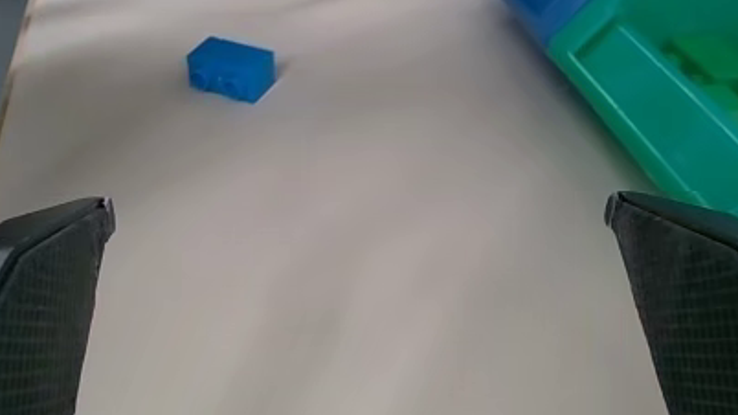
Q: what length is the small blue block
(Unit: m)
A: 0.037m
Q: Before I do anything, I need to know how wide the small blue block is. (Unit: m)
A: 0.023m
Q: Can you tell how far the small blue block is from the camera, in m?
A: 0.296m
